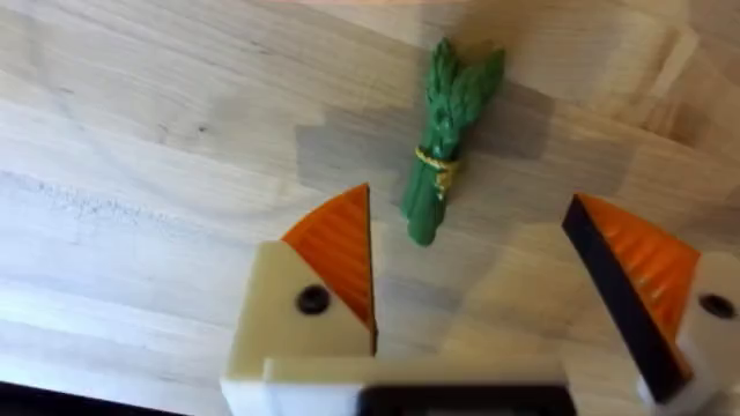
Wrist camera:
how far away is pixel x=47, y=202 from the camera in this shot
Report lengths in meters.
0.251 m
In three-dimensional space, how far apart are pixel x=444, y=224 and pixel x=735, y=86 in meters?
0.161 m
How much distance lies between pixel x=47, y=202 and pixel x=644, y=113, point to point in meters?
0.339 m
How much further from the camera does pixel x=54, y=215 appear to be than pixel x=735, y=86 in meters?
0.044 m
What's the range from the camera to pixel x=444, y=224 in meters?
0.250 m
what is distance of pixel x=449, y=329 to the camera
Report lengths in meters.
0.287 m
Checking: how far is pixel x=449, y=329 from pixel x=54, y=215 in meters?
0.259 m
